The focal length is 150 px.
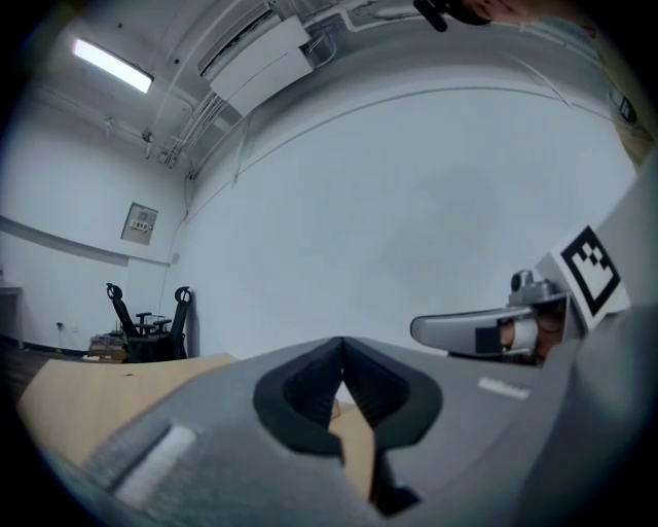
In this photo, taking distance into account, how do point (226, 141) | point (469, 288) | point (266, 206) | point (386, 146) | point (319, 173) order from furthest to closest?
1. point (226, 141)
2. point (266, 206)
3. point (319, 173)
4. point (386, 146)
5. point (469, 288)

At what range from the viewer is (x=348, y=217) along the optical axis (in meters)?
0.584

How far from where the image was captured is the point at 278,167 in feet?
2.896

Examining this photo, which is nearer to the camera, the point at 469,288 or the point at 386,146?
the point at 469,288

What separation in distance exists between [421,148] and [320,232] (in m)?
0.551

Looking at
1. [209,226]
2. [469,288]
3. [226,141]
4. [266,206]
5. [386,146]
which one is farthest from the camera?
[226,141]

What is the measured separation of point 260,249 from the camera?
786mm

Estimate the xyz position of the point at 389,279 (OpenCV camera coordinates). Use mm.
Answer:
(169, 58, 475)

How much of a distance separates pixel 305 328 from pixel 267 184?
2.887 feet

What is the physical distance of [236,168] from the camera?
1143 mm

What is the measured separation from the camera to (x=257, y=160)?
3.386 ft

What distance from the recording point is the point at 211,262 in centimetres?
106.2

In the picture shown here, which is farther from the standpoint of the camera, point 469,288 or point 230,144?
point 230,144

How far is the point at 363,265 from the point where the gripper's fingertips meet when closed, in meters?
0.423

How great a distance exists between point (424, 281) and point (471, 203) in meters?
0.315

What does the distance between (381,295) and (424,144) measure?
63.7 centimetres

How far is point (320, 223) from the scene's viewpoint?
0.637 m

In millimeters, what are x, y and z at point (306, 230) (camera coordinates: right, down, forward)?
(-126, -136, 663)

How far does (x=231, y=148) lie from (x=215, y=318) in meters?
1.964

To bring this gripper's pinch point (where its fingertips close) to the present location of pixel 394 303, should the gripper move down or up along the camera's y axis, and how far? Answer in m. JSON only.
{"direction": "down", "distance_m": 0.076}

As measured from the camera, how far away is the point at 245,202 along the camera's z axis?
38.50 inches

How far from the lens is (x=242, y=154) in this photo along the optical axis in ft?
4.336

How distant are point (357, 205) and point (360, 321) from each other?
426 mm

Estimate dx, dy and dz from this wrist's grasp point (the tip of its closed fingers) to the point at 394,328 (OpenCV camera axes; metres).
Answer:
(0.170, 0.153, 0.325)

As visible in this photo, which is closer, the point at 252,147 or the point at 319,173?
the point at 319,173

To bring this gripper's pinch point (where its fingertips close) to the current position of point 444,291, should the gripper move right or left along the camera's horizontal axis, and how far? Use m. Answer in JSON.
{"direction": "right", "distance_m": 0.312}

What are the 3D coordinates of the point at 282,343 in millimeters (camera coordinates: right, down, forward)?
(-231, 355, 605)
